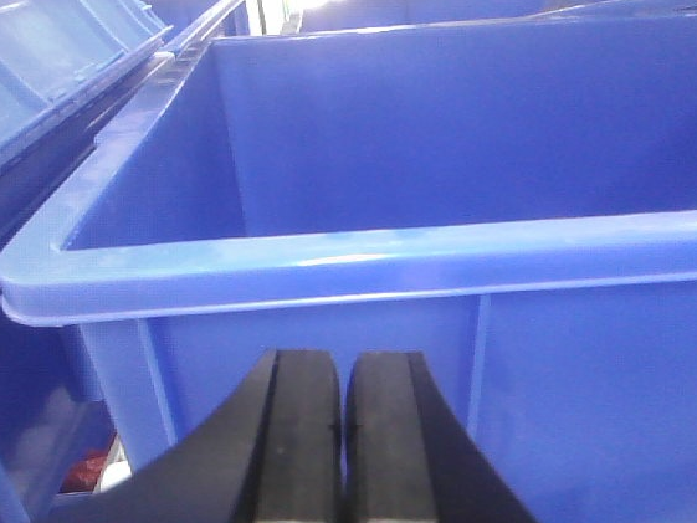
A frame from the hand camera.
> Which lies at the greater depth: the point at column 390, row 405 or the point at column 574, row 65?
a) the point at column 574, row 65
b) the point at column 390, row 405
a
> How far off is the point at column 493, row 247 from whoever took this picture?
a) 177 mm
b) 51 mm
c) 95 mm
a
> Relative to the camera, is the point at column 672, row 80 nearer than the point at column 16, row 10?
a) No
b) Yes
a
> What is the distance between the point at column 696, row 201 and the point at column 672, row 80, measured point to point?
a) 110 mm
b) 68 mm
a
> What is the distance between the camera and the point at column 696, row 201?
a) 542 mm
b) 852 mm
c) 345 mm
a
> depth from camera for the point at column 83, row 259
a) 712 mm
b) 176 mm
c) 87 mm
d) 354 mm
b
